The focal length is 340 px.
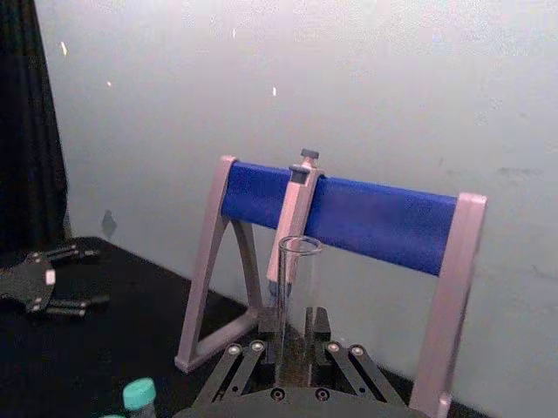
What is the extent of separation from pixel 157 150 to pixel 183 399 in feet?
1.53

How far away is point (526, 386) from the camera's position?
379mm

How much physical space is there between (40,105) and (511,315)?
1073mm

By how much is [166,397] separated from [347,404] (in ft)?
1.24

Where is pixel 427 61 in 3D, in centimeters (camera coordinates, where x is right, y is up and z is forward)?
(16.8, 16.5, 37.9)

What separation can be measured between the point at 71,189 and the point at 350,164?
0.81 metres

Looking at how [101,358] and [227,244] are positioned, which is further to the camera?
[227,244]

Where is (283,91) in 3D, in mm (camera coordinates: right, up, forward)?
(10, 171, 495)

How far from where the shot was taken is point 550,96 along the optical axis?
324 mm

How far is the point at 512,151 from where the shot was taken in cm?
34.9

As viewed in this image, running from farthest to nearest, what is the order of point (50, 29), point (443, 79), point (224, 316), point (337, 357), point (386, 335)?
point (50, 29) > point (224, 316) > point (386, 335) > point (443, 79) > point (337, 357)

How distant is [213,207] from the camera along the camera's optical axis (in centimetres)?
43.2

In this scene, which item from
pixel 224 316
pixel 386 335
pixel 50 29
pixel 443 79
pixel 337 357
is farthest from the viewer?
pixel 50 29

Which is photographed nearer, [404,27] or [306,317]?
[306,317]

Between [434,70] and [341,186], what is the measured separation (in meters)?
0.17

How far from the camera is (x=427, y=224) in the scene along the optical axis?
294mm

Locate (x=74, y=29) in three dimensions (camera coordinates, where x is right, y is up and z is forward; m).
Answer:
(-0.460, 0.410, 0.773)

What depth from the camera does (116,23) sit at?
686mm

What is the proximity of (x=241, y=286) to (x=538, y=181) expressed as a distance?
46.2cm

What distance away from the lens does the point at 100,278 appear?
2.211ft

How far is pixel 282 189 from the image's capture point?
38.3cm

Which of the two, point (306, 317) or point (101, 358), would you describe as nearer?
point (306, 317)

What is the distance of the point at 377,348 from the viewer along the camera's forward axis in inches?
18.85
